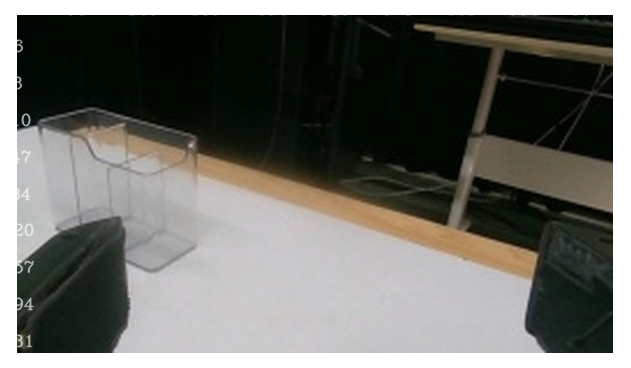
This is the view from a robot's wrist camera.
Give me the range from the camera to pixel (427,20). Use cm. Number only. 106
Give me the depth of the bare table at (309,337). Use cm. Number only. 34
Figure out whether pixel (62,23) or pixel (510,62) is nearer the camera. pixel (62,23)
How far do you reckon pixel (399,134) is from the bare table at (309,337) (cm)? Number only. 199
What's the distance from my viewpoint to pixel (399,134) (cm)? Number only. 227
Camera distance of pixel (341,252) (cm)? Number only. 46
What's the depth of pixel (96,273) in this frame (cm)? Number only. 8
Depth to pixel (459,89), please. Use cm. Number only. 211
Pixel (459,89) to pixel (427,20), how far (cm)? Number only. 110
